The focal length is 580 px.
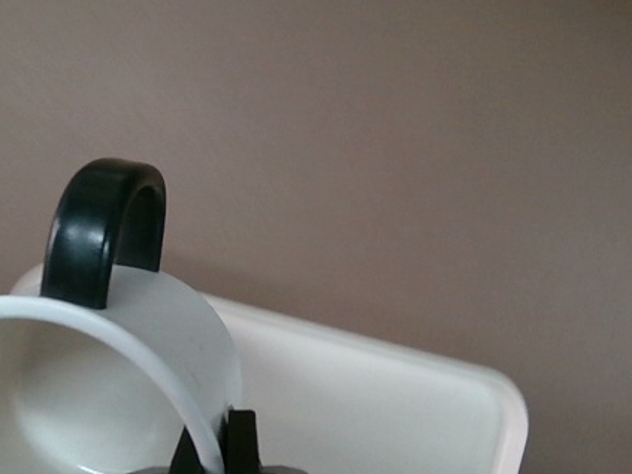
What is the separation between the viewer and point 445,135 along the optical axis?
0.358 m

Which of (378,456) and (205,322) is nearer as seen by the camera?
(205,322)

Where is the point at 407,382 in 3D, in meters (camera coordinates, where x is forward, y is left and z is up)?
(0.351, -0.053, -0.086)

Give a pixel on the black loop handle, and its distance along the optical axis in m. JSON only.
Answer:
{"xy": [108, 228], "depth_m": 0.135}

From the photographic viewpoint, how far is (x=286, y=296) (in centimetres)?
33.8

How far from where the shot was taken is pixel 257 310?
334 millimetres

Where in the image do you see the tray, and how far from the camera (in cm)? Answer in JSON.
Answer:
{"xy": [405, 407], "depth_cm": 35.1}

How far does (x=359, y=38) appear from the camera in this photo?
0.347 meters

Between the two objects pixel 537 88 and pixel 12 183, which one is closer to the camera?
pixel 12 183

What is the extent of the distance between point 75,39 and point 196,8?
0.235ft

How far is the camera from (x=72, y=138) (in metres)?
0.314

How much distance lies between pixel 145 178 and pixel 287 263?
7.16 inches

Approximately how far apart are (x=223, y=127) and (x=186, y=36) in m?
0.057

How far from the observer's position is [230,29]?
13.08 inches

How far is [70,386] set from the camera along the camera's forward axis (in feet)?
0.648

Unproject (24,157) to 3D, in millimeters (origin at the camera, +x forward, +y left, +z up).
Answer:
(309, 163, 44)

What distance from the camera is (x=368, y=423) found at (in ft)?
1.137

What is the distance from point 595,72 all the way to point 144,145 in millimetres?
283

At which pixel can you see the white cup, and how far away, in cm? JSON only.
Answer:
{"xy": [2, 416], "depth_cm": 18.1}

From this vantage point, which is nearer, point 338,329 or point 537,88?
point 338,329
